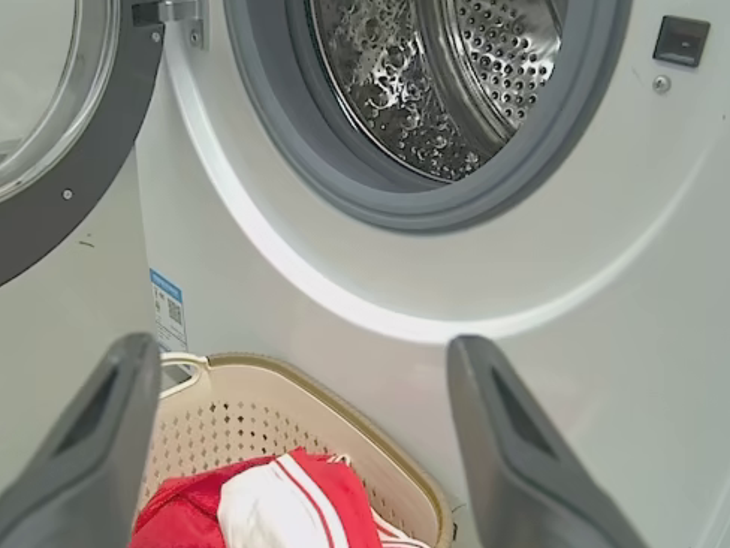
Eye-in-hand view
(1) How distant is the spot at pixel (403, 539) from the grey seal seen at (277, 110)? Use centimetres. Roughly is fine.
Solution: Close to 33 cm.
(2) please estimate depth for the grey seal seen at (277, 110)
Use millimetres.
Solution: The depth is 579 mm.
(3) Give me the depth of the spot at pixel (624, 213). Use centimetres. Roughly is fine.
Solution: It's about 41 cm away.
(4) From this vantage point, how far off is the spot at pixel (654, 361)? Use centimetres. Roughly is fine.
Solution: The camera is 41 cm from the spot at pixel (654, 361).
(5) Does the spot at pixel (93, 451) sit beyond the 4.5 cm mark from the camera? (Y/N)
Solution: Y
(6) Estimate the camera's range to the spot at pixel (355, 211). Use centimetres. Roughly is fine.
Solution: Somewhere near 54 cm.
